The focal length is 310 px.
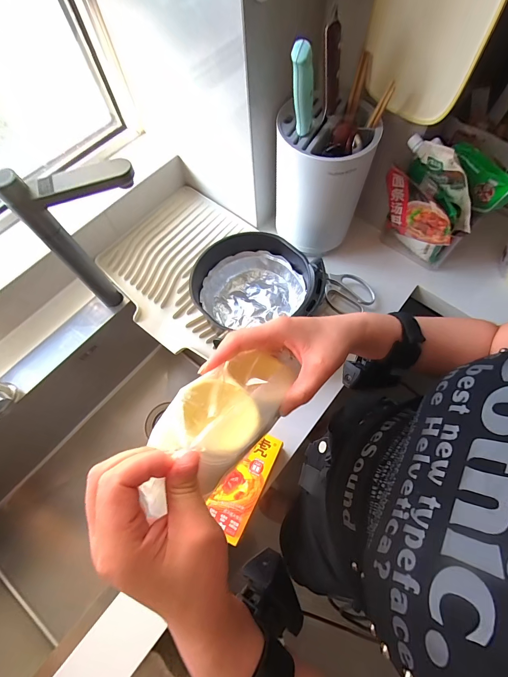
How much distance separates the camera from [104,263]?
718 millimetres

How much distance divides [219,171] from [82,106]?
0.332 metres

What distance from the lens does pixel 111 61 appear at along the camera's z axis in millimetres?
637

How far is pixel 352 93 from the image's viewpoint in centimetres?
59.2

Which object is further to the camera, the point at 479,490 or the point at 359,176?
the point at 359,176

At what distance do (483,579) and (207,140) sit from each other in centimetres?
77.1

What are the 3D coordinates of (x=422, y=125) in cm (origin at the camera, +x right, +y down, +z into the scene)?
(28.8, -35.8, 52.6)

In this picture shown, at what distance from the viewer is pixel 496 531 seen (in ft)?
0.491

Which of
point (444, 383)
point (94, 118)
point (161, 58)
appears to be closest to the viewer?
point (444, 383)

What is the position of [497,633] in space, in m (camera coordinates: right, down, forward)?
(0.113, 0.137, 0.126)

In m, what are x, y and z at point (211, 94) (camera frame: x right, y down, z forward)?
(-0.072, -0.430, 0.578)

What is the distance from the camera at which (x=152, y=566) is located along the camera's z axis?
163 mm

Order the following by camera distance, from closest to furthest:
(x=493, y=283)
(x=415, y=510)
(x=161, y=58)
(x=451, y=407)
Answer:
(x=415, y=510) → (x=451, y=407) → (x=161, y=58) → (x=493, y=283)

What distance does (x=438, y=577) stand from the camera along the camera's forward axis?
155mm

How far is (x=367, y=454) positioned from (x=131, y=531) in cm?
24.0

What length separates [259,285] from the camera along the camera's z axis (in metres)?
0.652

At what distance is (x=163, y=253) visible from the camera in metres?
0.716

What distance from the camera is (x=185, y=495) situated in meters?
0.185

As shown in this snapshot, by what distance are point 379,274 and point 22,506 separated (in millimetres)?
1050

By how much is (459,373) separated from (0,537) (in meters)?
0.988

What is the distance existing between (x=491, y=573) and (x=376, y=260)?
2.160 ft

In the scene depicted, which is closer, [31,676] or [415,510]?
[415,510]

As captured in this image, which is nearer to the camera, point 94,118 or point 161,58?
point 161,58
